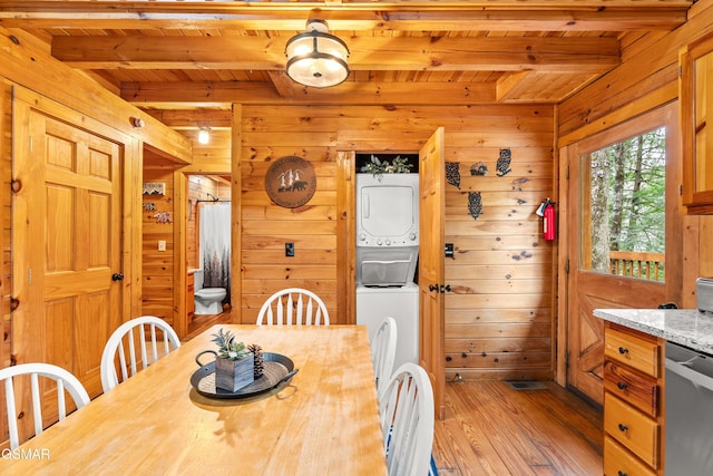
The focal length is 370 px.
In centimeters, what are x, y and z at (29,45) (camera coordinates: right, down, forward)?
(-202, -119, 226)

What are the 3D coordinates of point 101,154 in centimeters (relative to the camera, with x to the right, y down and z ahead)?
(-201, -66, 290)

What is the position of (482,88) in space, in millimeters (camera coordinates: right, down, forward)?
(1117, -1319, 3234)

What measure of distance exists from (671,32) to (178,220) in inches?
189

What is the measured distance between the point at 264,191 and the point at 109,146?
4.13ft

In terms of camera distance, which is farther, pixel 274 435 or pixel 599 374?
pixel 599 374

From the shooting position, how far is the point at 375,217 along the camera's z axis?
132 inches

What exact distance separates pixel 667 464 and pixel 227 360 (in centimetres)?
162

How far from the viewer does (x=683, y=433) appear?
1.28 metres

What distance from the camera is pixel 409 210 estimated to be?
338 cm

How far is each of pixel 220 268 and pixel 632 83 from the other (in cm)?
572

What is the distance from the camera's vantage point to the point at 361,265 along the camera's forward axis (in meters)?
3.50

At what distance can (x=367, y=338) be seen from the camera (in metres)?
1.90

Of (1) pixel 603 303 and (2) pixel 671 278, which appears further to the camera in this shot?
(1) pixel 603 303

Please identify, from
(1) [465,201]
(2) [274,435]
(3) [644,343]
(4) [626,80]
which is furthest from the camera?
(1) [465,201]

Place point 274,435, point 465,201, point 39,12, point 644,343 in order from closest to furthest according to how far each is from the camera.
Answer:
point 274,435, point 644,343, point 39,12, point 465,201

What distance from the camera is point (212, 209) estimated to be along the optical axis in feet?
20.0

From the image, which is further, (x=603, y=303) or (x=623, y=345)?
(x=603, y=303)

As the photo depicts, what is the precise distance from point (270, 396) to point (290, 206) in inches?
85.1

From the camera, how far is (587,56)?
252cm

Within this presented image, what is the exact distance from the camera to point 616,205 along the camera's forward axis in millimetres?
2566

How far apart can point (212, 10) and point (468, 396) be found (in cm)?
315

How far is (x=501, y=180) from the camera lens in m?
3.27
